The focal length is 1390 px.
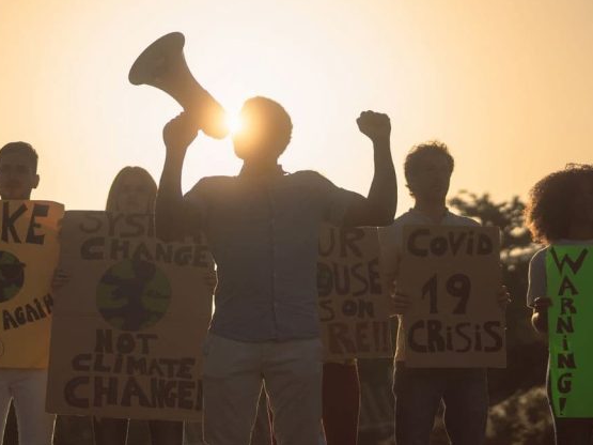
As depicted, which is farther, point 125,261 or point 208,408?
point 125,261

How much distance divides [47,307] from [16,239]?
47cm

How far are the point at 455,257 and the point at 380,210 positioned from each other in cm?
233

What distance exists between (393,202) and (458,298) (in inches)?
94.5

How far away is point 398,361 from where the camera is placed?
8299 mm

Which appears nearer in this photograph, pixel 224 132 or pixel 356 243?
pixel 224 132

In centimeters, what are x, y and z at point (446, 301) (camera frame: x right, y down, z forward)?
(91, 48, 848)

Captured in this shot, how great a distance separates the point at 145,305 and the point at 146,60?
8.24ft

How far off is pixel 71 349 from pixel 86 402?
0.37 m

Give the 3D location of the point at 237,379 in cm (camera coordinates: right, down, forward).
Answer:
(-26, 70, 623)

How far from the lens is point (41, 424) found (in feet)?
26.4

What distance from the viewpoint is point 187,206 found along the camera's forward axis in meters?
6.25

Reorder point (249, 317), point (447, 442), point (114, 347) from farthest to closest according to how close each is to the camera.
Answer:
point (447, 442) → point (114, 347) → point (249, 317)

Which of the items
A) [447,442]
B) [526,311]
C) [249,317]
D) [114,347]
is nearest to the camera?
[249,317]

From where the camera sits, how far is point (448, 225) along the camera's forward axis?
840 centimetres

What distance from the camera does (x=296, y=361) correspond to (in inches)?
244

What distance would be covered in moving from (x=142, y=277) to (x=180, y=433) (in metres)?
1.03

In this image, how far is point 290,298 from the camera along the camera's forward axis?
247 inches

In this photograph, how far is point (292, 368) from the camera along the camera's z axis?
6.20 m

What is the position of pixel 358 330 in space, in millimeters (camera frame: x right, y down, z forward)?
(404, 699, 9070)

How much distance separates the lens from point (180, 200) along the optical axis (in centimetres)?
619

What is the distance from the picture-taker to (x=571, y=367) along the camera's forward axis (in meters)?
8.04
